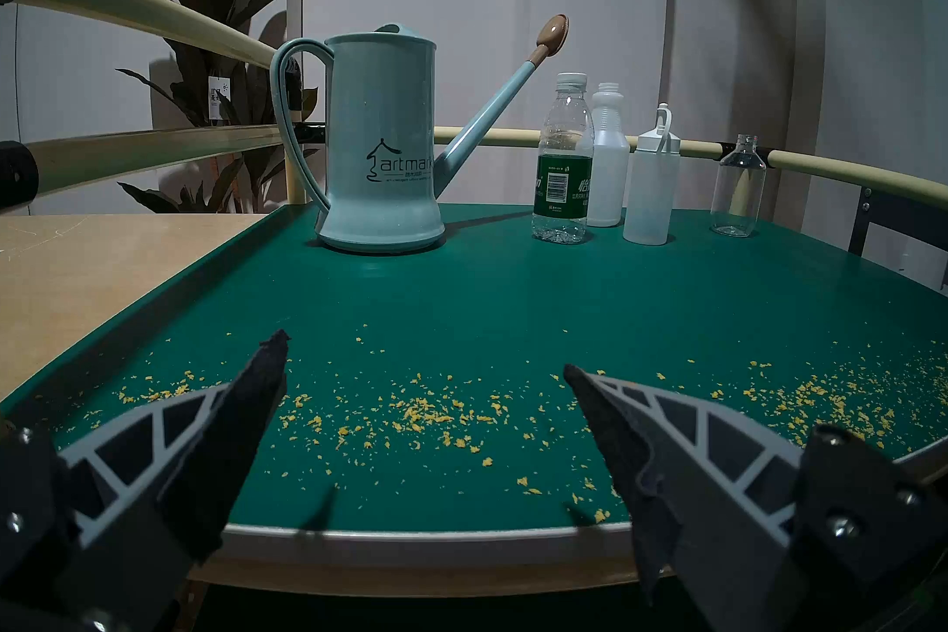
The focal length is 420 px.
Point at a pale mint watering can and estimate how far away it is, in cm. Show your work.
Pixel: (387, 181)
Endpoints: (418, 34), (429, 245)
Apparent span = sqrt((429 - 418)^2 + (245 - 34)^2) = 211 px
Physical span ≈ 20.0 cm
Depth = focal length * physical span / apparent span = 420 * 20.0 / 211 = 39.8 cm
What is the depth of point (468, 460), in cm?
16.2
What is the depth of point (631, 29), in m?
1.367
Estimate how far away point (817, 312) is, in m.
0.301
